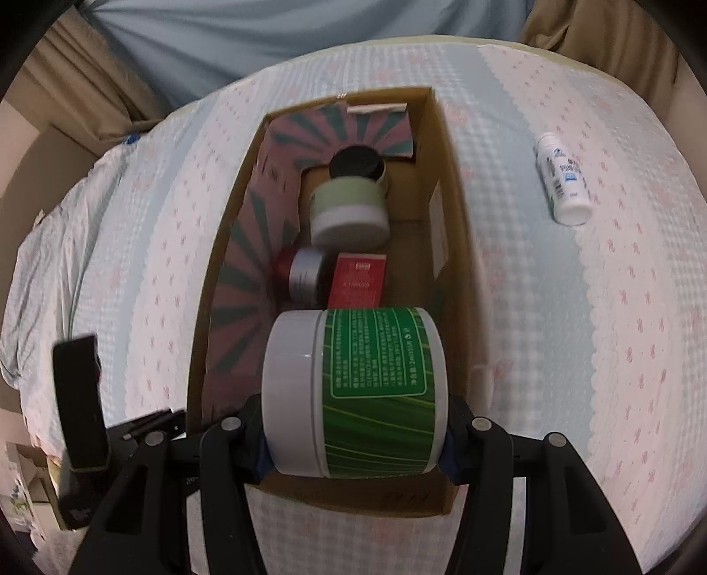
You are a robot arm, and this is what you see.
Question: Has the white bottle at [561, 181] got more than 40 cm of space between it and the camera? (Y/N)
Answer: N.

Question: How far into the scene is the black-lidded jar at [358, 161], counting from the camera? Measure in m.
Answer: 0.232 m.

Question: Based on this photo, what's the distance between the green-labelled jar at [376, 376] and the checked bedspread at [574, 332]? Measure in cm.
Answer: 23.0 cm.

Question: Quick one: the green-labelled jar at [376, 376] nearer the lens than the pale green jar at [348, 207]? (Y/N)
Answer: Y.

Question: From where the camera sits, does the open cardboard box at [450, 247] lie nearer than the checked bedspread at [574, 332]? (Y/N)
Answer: Y.

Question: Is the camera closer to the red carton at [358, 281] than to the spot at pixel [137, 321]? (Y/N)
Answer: Y.

